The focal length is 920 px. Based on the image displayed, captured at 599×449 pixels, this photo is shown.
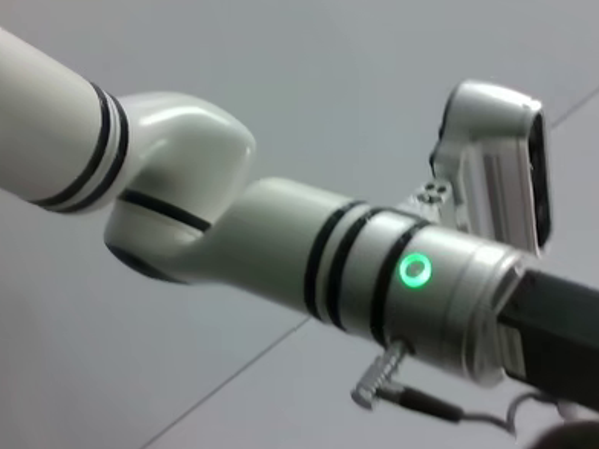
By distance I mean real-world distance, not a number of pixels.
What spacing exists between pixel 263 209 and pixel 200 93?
0.854 feet

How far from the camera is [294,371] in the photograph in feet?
2.230

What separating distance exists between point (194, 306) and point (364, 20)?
267 mm

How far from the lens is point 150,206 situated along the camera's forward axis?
1.436 feet

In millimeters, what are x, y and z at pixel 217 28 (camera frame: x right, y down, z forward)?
(-58, -139, 660)

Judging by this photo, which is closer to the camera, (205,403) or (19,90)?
(19,90)

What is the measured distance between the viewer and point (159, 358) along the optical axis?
621 millimetres

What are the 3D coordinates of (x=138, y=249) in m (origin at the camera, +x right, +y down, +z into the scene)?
(-0.077, 0.012, 0.441)

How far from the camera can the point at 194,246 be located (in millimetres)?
426

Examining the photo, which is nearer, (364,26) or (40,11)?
(40,11)

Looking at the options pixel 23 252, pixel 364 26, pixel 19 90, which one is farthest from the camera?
pixel 364 26

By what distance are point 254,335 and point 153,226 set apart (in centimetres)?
24.1

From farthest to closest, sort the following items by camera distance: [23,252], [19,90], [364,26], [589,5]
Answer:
[589,5] > [364,26] > [23,252] > [19,90]

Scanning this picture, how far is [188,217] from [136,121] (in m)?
0.054

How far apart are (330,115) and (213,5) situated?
12.2cm

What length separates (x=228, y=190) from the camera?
455mm

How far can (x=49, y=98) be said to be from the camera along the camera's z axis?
0.363 m

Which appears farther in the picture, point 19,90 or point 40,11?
point 40,11

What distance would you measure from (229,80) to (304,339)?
198 millimetres

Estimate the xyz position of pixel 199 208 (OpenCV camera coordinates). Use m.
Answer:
(-0.048, -0.008, 0.445)

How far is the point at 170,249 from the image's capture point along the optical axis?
1.423 feet

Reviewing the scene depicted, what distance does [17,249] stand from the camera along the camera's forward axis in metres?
0.573

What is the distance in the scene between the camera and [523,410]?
32.00 inches
